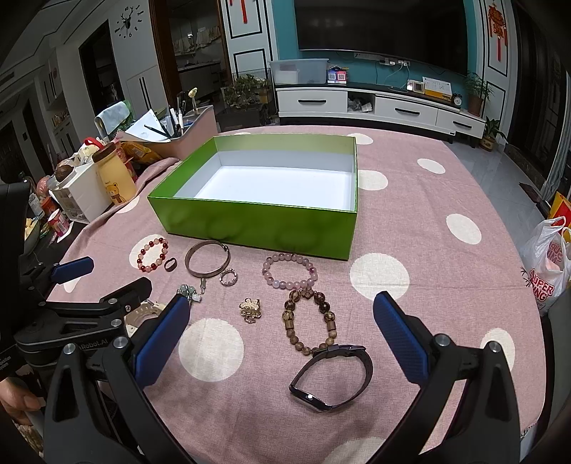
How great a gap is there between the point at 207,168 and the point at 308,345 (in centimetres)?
35.7

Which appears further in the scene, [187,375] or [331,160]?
[331,160]

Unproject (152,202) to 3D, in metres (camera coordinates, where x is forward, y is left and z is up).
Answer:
(0.272, 0.186, 0.042)

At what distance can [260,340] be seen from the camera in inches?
7.67

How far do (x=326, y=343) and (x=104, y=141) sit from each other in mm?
764

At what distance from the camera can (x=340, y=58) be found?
1492 millimetres

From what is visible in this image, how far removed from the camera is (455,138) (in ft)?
5.065

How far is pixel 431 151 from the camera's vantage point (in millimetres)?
447

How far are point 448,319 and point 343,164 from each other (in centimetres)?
30.3

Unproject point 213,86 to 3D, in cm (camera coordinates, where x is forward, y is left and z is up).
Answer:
(305.5, 118.4, 251.1)

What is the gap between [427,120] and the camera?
143.7 cm

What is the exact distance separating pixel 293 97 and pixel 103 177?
168.7 centimetres

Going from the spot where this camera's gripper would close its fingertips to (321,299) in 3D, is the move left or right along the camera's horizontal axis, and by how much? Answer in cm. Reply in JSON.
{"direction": "right", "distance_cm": 3.8}

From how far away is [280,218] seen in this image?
0.230 m

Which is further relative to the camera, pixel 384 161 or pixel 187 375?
pixel 384 161

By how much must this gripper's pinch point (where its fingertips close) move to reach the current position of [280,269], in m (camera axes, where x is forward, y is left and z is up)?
(0.124, 0.004, -0.007)

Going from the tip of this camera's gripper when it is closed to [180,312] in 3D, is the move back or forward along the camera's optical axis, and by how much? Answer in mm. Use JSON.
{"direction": "back", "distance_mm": 35}

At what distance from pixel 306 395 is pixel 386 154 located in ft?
1.572

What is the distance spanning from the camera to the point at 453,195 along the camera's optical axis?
1.045 ft

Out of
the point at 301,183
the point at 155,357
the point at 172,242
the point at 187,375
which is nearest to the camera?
the point at 155,357

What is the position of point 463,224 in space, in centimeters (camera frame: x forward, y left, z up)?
(26.7, -29.2, 1.2)

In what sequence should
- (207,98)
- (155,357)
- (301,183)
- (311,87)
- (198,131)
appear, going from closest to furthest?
(155,357), (301,183), (198,131), (311,87), (207,98)

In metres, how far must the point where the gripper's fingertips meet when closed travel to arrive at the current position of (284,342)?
0.093

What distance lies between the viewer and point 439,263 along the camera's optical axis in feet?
0.749

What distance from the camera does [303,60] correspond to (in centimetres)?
136.7

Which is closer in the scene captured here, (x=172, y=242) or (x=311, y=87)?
(x=172, y=242)

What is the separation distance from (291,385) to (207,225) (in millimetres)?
209
